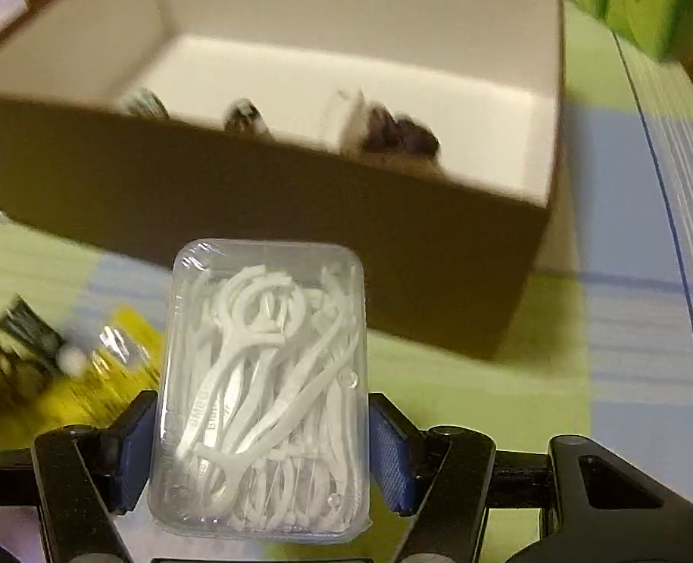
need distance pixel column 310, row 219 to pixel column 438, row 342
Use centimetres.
9.4 cm

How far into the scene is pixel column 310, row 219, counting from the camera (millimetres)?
240 mm

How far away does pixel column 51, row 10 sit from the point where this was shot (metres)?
0.331 m

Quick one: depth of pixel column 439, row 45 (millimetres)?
407 mm

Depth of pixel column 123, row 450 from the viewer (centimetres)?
9.8 cm

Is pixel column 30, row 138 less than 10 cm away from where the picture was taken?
No

